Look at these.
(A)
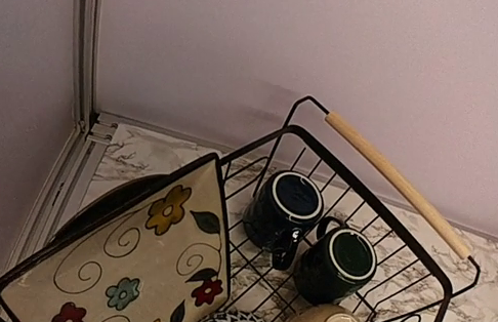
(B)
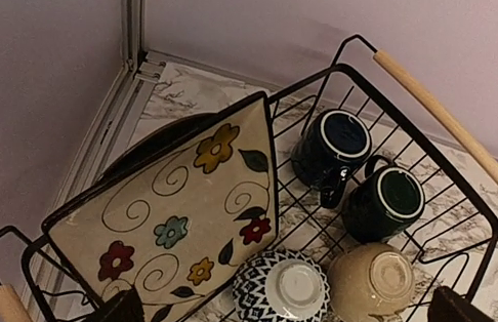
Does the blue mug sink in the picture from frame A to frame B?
no

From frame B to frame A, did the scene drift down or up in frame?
down

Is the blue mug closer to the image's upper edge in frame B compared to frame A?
yes

